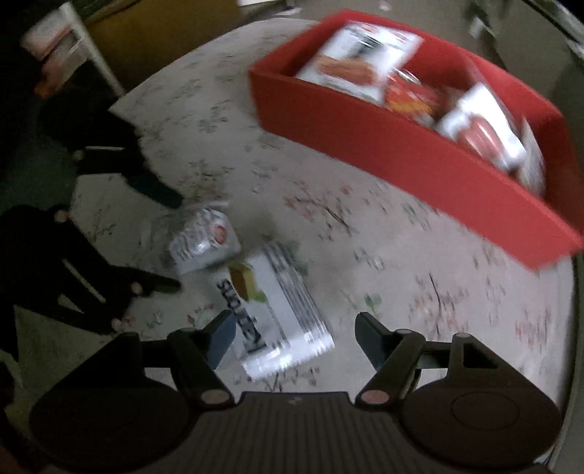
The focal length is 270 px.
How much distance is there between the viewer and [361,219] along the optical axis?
0.199 metres

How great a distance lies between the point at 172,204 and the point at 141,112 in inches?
7.36

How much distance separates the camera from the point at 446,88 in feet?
0.656

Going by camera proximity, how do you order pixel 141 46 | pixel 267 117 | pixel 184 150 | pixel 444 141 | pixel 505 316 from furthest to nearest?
pixel 141 46 > pixel 184 150 > pixel 267 117 > pixel 505 316 > pixel 444 141

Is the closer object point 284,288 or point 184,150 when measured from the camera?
point 284,288

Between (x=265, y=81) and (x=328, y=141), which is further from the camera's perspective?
(x=328, y=141)

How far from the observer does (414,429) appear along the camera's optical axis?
0.138ft

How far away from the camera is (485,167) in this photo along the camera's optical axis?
0.131 metres

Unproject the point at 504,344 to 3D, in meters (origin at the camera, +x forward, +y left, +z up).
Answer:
(0.156, -0.164, -0.071)

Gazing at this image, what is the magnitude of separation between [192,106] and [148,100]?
8.9 centimetres

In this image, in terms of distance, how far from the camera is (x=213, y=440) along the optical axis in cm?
4.1

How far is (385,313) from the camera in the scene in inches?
6.87

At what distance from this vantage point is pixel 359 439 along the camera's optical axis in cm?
4.2

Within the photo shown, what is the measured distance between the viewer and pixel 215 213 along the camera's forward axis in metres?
0.196

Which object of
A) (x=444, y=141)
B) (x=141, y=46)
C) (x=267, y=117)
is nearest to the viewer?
(x=444, y=141)

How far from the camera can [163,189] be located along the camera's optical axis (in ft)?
0.612

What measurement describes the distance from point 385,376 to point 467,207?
0.164 meters

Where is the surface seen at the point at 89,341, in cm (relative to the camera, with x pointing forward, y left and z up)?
(17.7, 17.7, -7.6)

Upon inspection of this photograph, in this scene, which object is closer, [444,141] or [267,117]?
[444,141]

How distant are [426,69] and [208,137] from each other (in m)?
0.263

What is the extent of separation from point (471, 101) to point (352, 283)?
17.2 cm

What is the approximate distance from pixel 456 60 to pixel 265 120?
22.7cm

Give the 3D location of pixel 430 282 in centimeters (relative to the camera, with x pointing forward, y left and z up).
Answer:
(17.8, -9.8, -2.1)
